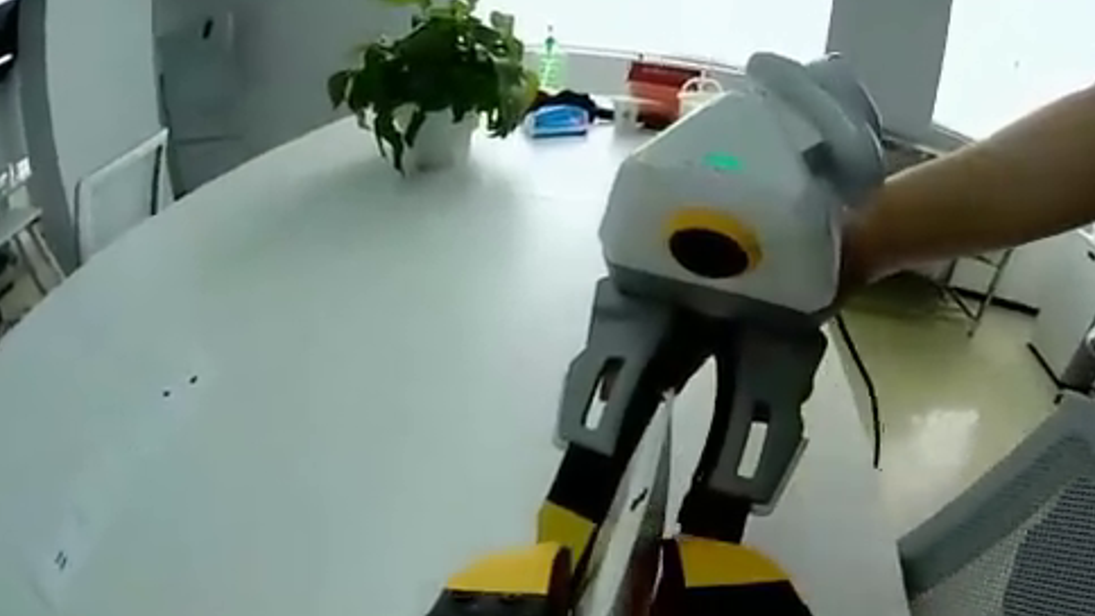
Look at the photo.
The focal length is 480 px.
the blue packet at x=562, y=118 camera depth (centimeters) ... 106
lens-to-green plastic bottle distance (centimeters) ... 144
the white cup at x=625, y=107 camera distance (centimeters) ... 116
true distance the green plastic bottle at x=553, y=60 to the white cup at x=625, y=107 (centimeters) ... 49
